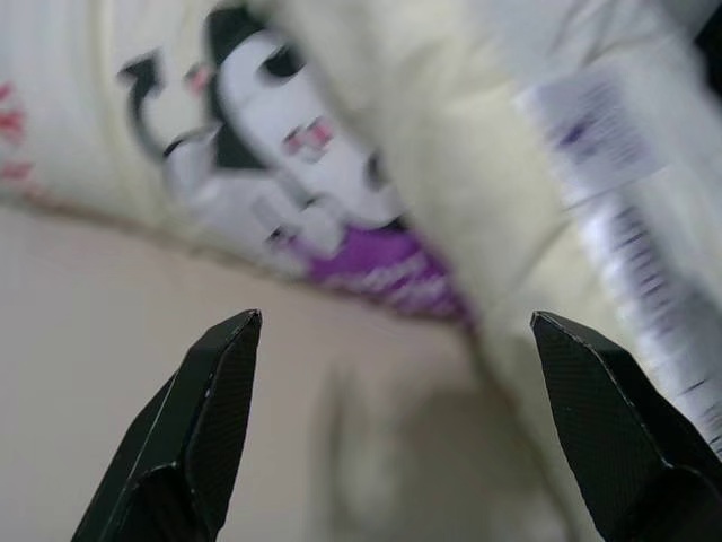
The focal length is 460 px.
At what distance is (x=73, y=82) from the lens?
20.6 centimetres

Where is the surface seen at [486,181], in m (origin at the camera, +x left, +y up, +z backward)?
(-0.041, 0.027, -0.148)

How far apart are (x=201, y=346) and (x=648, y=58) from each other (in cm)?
30.1

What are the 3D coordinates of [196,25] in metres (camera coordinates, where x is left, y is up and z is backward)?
(0.074, 0.108, -0.207)

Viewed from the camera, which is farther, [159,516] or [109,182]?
[109,182]

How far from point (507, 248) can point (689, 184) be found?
0.501 feet

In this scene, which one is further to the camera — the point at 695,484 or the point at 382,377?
the point at 382,377

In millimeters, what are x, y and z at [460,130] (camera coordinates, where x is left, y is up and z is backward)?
(-33, 43, -148)

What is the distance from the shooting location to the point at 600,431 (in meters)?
0.082

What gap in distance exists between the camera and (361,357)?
9.28 inches

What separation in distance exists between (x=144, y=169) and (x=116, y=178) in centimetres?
1.9

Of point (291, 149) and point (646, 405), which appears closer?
point (646, 405)

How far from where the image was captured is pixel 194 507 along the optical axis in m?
0.069

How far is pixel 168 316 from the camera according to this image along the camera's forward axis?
9.54 inches

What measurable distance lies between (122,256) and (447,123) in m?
0.201

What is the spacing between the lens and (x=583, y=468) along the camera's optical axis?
86 millimetres

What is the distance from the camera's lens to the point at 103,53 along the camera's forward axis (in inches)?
8.09

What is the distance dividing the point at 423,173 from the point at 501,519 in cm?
15.4

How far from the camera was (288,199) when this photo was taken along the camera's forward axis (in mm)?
200

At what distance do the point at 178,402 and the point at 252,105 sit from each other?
15.5 cm

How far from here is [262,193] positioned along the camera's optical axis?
0.664ft
